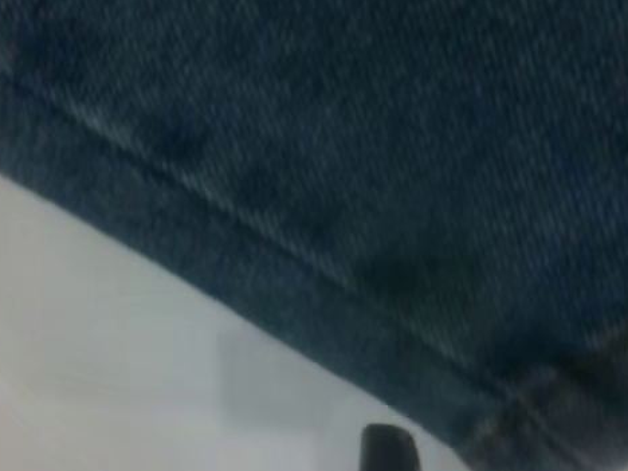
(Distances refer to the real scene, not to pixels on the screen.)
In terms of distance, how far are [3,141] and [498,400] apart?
0.297 ft

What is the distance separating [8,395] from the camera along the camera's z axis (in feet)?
0.512

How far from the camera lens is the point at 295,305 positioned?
0.443 feet

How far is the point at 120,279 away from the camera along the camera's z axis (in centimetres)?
14.3

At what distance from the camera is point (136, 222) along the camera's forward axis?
13.2 centimetres

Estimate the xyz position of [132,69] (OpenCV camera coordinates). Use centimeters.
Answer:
(-2.7, -2.5, 12.3)

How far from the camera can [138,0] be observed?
120 mm

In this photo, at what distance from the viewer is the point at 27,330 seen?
149 millimetres

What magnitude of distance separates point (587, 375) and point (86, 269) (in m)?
0.086

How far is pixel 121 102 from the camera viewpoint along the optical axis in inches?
4.91

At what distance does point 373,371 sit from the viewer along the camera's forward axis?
0.453 ft

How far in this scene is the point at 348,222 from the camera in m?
0.129

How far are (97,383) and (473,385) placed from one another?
0.069m

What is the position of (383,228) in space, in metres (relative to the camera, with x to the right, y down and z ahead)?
(0.011, -0.001, 0.130)

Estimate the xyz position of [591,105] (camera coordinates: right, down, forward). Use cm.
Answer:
(4.0, -1.9, 12.0)

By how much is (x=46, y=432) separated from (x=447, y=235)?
0.088 meters
